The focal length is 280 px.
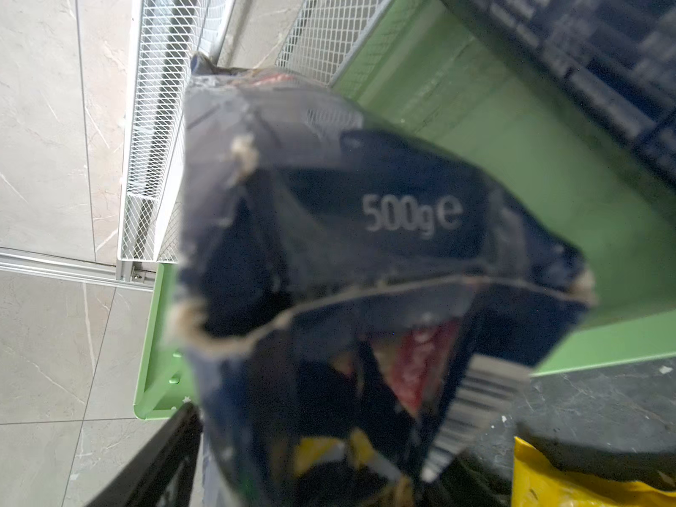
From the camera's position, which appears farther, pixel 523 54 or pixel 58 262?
pixel 58 262

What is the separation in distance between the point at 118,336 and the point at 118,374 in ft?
0.252

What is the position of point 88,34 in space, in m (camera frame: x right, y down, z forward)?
(-0.241, -0.200, 0.242)

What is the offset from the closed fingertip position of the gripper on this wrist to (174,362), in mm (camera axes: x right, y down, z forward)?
(-194, 81, 244)

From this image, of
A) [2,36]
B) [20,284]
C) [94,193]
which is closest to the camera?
[2,36]

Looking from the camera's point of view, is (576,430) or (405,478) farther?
(576,430)

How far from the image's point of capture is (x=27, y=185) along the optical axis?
1.209ft

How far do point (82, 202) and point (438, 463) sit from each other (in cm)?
58.2

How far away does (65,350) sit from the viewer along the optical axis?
50.7 centimetres

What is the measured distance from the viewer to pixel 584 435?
0.299m

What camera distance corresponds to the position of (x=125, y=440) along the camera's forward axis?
519 millimetres

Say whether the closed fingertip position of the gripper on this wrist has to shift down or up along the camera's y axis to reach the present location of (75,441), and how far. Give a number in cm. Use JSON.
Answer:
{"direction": "down", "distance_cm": 28.8}

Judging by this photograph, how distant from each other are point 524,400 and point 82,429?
72.8 cm

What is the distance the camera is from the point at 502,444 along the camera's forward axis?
34.3 cm

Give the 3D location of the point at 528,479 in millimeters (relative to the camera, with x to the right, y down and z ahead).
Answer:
(174, 197, 295)

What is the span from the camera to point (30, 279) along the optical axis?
509mm

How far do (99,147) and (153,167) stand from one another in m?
0.082

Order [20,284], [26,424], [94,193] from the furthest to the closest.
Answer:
[20,284]
[26,424]
[94,193]

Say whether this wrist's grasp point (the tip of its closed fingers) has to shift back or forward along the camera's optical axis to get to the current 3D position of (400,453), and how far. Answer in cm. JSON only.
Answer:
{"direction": "back", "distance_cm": 3.0}

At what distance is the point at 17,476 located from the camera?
0.411 meters

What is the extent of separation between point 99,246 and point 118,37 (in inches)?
17.11

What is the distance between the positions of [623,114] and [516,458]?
1.146 feet

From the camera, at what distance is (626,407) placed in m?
0.283

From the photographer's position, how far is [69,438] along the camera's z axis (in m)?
0.469

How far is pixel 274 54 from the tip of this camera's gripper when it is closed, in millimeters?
327

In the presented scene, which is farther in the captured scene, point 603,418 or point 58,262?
point 58,262

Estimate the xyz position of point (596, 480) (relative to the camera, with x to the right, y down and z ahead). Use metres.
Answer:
(0.213, 0.178, 0.275)
